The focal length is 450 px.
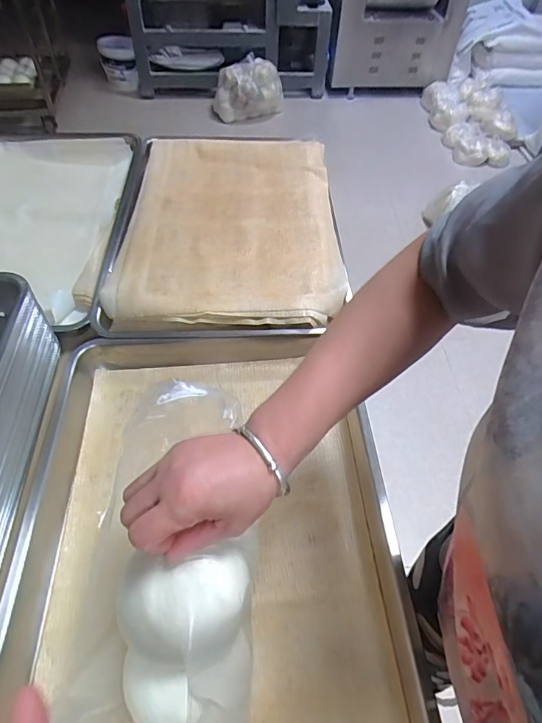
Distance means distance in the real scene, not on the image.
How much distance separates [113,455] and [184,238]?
1.211ft

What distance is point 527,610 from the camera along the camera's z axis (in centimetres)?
18.4

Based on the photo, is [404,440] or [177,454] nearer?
[177,454]

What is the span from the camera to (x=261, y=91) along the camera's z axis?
2.50 meters

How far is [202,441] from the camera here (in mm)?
347

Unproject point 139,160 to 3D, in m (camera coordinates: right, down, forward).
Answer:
(-0.290, -0.443, 0.987)

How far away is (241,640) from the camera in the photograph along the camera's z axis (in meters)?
0.35

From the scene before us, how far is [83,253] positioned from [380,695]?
805 millimetres

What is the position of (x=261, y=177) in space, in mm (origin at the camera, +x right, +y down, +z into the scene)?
(-18, -356, 865)

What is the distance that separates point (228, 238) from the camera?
0.76 metres

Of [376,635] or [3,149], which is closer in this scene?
[376,635]

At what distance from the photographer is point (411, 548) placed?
4.011 feet

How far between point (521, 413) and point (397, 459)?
4.101 ft

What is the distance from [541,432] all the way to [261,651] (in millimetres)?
384

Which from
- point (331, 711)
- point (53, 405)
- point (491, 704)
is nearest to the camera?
point (491, 704)

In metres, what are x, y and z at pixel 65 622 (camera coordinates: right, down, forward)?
(-0.212, 0.269, 0.460)

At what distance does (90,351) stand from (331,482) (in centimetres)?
38.1

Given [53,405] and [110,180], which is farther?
[110,180]

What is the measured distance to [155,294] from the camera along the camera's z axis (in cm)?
66.2

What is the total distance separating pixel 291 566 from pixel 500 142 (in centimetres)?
256.9

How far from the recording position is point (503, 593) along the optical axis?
0.20 m

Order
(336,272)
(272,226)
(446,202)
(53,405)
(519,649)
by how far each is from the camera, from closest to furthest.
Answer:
(519,649) < (53,405) < (336,272) < (272,226) < (446,202)

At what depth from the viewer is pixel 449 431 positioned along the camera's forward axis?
1436mm
